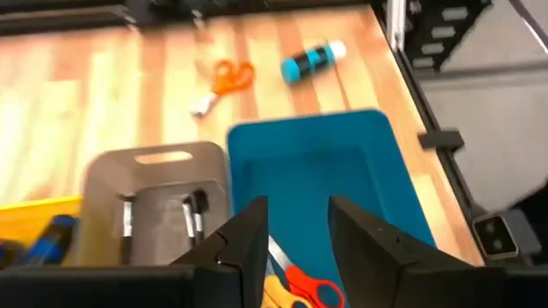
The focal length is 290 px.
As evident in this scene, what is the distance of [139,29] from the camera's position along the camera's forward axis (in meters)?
0.489

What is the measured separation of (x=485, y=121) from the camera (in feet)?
4.647

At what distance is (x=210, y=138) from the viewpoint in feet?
1.292

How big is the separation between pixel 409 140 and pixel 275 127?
0.639ft

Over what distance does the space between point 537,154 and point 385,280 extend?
1755 millimetres

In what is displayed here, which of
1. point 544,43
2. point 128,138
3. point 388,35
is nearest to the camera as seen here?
point 128,138

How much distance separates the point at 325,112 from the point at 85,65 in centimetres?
38.0

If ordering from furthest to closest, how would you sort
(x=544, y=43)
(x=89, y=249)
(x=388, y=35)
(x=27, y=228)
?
(x=544, y=43), (x=388, y=35), (x=27, y=228), (x=89, y=249)

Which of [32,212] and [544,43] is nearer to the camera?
[32,212]

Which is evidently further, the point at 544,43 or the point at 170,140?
the point at 544,43

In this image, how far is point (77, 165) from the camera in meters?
0.372

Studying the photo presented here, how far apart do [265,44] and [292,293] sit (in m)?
0.372

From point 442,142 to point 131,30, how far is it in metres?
0.517

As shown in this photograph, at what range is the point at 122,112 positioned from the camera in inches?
16.20

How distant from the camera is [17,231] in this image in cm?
31.5

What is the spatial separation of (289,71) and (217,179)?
0.186m

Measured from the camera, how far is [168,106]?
41.6 cm

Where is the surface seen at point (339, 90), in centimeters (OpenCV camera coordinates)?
(9.9, -9.6, 43.3)

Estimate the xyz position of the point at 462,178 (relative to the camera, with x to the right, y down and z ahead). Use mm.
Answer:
(245, 32, 369)

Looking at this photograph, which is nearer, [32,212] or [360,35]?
[32,212]

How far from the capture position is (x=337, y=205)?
9.5cm

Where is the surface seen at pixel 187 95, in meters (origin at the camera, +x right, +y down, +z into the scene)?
(-0.127, -0.086, 0.426)

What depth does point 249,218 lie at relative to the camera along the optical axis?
0.269ft
